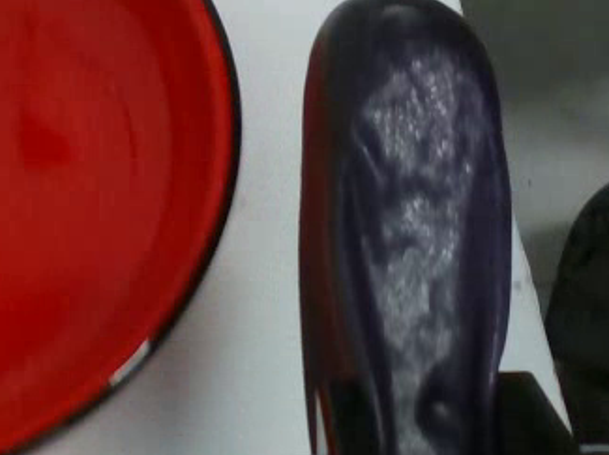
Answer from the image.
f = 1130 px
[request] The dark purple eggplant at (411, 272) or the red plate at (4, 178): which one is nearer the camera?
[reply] the dark purple eggplant
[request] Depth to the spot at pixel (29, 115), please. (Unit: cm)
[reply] around 39.8 cm
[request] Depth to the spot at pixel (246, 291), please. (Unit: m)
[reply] around 0.383 m
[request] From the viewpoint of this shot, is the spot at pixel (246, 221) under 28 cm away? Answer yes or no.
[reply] no
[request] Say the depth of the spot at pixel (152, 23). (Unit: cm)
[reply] around 39.7 cm
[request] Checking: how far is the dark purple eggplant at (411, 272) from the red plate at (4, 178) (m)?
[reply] around 0.236 m
